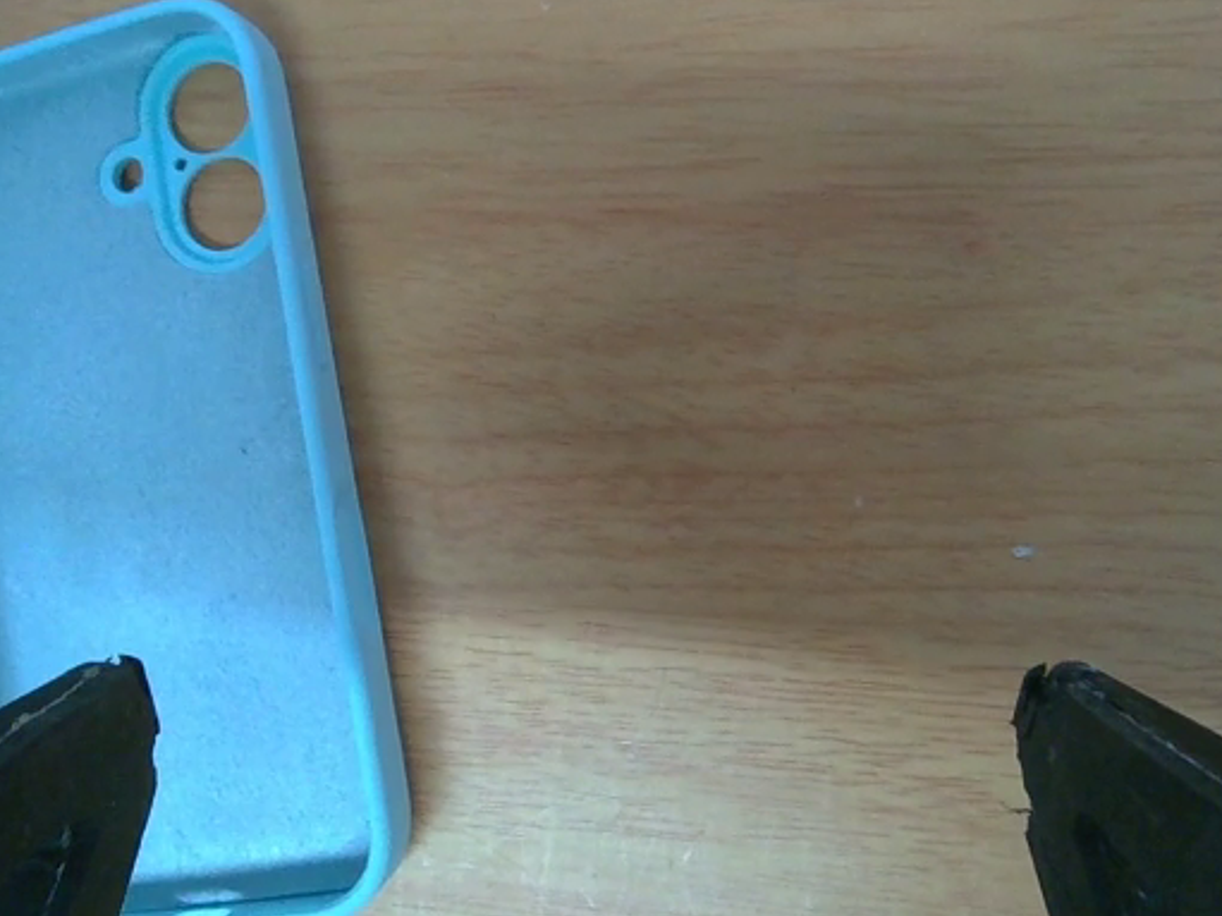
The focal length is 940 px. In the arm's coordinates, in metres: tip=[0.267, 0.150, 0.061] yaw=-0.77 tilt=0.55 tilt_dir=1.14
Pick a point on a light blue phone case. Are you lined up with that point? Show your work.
Light blue phone case: pixel (135, 448)
Spot straight below the gripper: (650, 621)
Error right in the picture: about -0.090 m
Error up in the picture: about 0.027 m
Picture right, in the arm's axes = (cos(yaw), sin(yaw)) = (cos(-0.77), sin(-0.77)) = (0.718, -0.696)
Picture up, in the arm's axes = (-sin(yaw), cos(yaw)) = (0.696, 0.718)
Move = error right * picture right + error up * picture up = -0.090 * (0.718, -0.696) + 0.027 * (0.696, 0.718) = (-0.046, 0.082) m
Target = tip + move = (0.267, 0.150) + (-0.046, 0.082) = (0.221, 0.232) m
Distance to move = sqrt((-0.046)^2 + 0.082^2) = 0.094 m
Lined up (within 0.02 m)? 0.094 >= 0.02, so no
